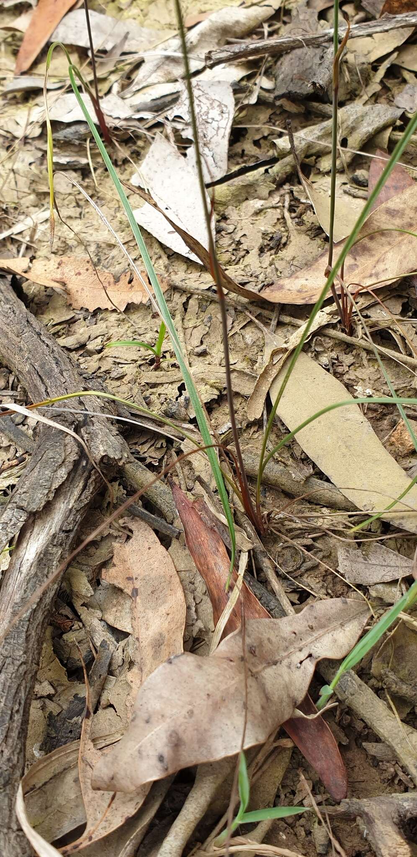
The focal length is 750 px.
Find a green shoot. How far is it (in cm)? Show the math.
Location: (158, 295)
Edges: (55, 42), (231, 565)
Size in the image = √((231 - 55)² + (565 - 42)²) = 552 px
Real size ≈ 20.6 cm
Distance from the camera = focal length × real size / size in the image = 750 × 20.6 / 552 = 28.0 cm
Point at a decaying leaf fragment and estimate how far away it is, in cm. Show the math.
Location: (216, 579)
Edges: (172, 487), (345, 795)
Size in the image = √((345 - 172)² + (795 - 487)²) = 353 px
Real size ≈ 12.7 cm
Distance from the camera = focal length × real size / size in the image = 750 × 12.7 / 353 = 27.0 cm
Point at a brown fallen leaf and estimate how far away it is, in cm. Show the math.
Location: (148, 653)
Edges: (86, 846), (158, 540)
Size in the image = √((158 - 86)² + (846 - 540)²) = 314 px
Real size ≈ 11.5 cm
Distance from the camera = focal length × real size / size in the image = 750 × 11.5 / 314 = 27.5 cm
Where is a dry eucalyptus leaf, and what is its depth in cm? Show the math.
Location: (216, 693)
Edges: (93, 781), (363, 603)
Size in the image = √((363 - 93)² + (781 - 603)²) = 323 px
Real size ≈ 10.1 cm
Distance from the camera = focal length × real size / size in the image = 750 × 10.1 / 323 = 23.5 cm
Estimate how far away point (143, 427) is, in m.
0.327
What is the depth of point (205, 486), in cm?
30.7
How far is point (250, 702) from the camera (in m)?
0.234
